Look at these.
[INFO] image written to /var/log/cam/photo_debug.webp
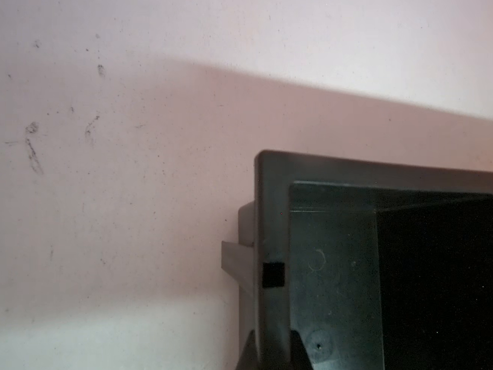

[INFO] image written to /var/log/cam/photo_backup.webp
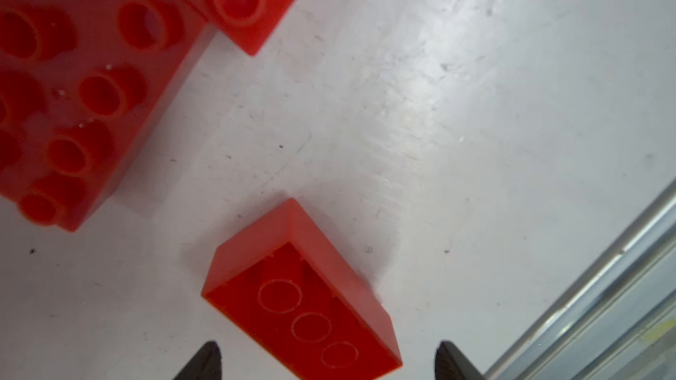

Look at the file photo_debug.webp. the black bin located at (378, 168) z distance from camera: 10 cm
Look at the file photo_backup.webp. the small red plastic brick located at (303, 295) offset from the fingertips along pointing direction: 1 cm
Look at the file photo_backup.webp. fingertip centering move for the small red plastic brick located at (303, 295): 1 cm to the left, 2 cm up
